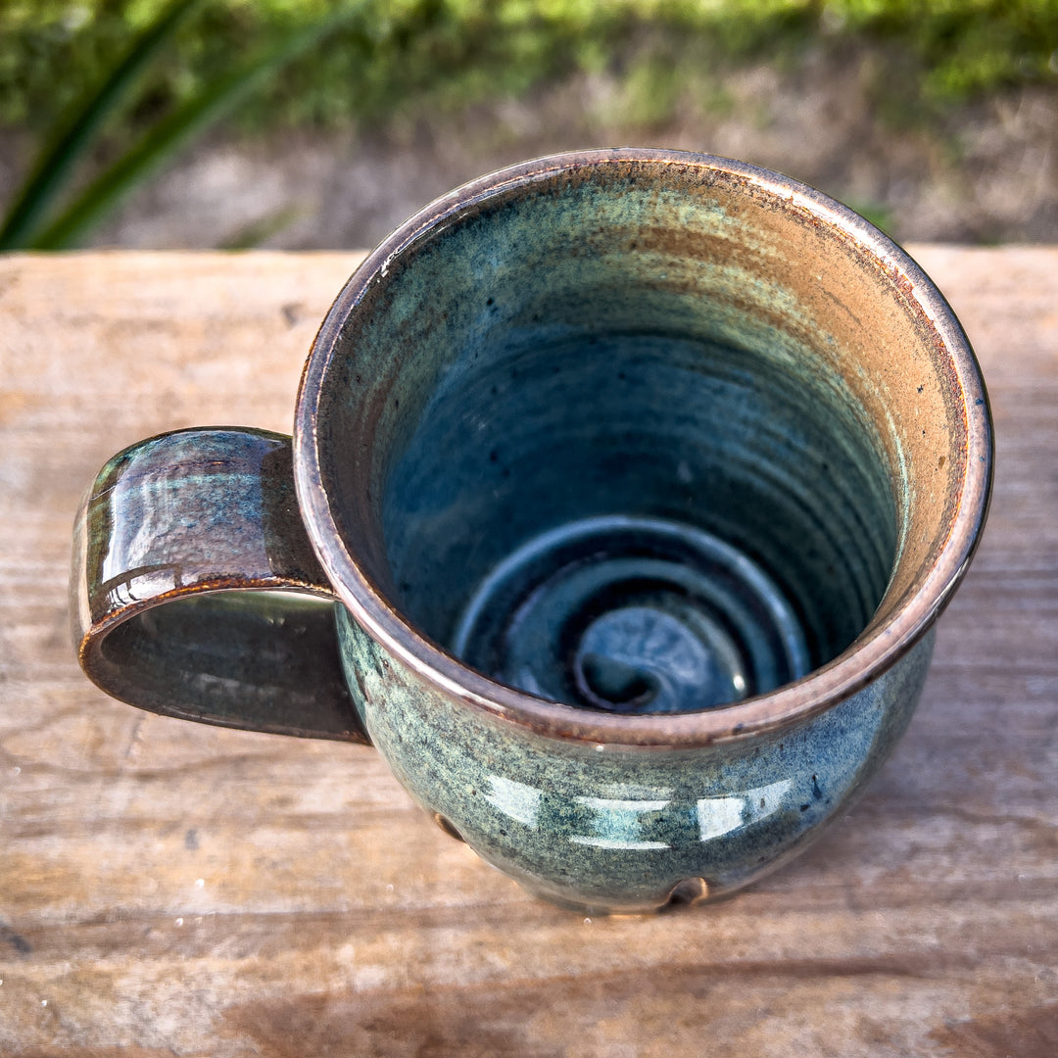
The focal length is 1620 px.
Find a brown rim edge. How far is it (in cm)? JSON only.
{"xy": [675, 725], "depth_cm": 19.5}
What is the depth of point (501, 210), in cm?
23.6
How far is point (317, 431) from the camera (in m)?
0.213
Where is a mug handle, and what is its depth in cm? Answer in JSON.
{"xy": [208, 589], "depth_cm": 21.3}
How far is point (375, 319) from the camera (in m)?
0.227
